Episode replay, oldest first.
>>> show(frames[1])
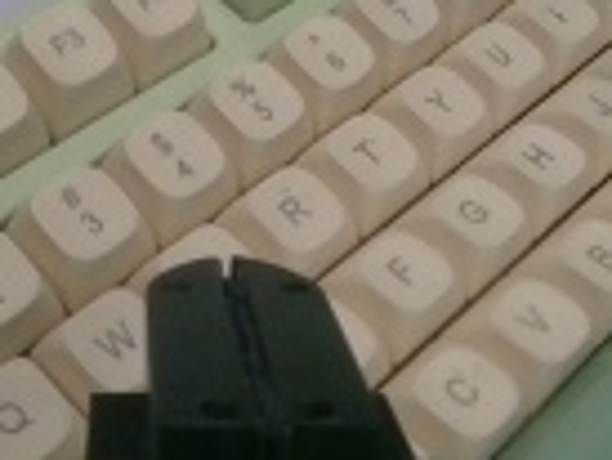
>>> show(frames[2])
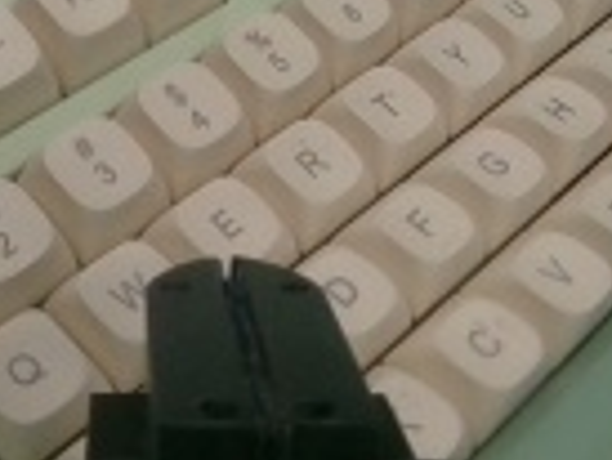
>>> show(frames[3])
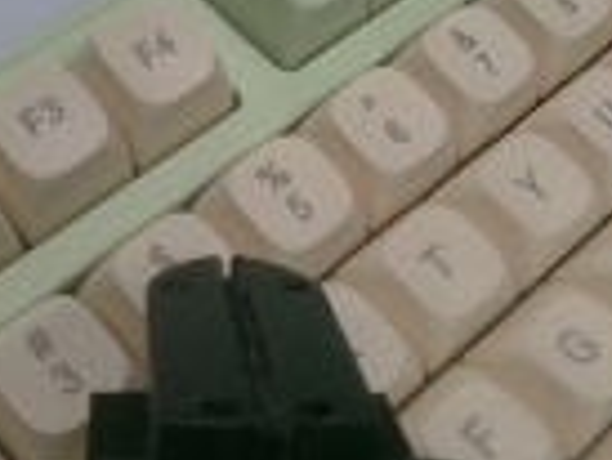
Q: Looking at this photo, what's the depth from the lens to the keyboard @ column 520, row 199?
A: Approx. 137 mm
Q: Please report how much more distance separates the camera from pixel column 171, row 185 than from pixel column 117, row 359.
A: Approx. 20 mm
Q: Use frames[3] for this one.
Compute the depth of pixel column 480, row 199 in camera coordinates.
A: Approx. 136 mm
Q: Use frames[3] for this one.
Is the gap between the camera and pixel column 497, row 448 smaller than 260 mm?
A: Yep
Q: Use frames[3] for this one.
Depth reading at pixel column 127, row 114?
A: Approx. 128 mm
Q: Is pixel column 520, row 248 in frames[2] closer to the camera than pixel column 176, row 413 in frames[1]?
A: Nope
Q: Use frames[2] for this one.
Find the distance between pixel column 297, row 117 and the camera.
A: Approx. 164 mm
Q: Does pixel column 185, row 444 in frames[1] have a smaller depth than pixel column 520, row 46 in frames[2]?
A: Yep
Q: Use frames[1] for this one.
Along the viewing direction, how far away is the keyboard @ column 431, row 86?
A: Approx. 181 mm
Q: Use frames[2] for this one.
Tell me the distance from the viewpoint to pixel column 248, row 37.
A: Approx. 163 mm
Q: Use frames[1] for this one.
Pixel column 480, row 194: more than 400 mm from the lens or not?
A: Nope
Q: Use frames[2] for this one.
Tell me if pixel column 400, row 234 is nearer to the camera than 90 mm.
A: Nope
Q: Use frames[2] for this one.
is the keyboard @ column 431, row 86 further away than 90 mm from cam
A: Yep
